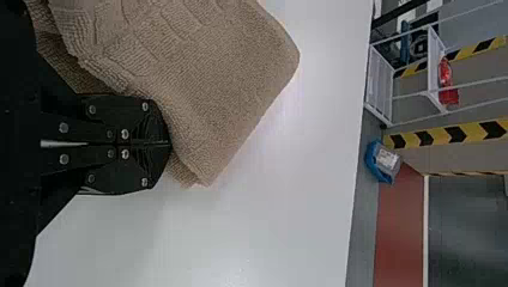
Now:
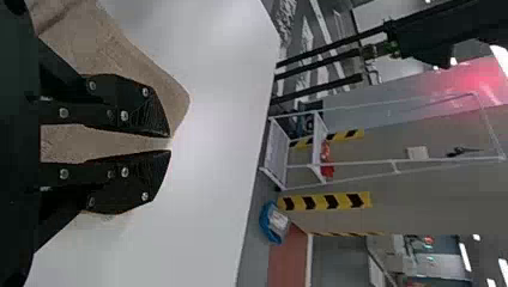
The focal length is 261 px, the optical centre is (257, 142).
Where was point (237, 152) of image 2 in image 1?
[341, 47]
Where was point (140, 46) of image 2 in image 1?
out of view
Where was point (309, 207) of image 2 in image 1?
[425, 143]
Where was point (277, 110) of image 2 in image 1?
[375, 37]
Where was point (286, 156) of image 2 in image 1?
[391, 88]
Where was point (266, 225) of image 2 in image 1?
[373, 165]
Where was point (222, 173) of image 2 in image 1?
[326, 70]
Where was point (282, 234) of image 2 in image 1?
[392, 174]
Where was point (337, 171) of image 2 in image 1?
[463, 95]
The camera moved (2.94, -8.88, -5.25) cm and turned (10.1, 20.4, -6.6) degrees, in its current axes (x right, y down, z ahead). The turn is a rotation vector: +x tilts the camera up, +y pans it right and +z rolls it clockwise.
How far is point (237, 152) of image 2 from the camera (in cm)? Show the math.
In image 1: (341, 47)
Lens distortion: small
Without the rotation = (341, 47) rotated by (-10.1, -20.4, 6.6) degrees = (251, 104)
Shift in y = 104 - 152 = -48 px
Pixels from centre = 104 - 142 = -38 px
Depth = (focal length * move down - pixels from centre * move ahead) / shift = (261 * (-8.88) - (-38) * (-5.25)) / (-48) = (-2317.68 - 199.5) / (-48) = -2517.18 / (-48) = 52.4 cm
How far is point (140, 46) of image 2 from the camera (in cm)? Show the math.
In image 1: out of view, so can't triangulate
Depth by eye ≈ 35.6 cm
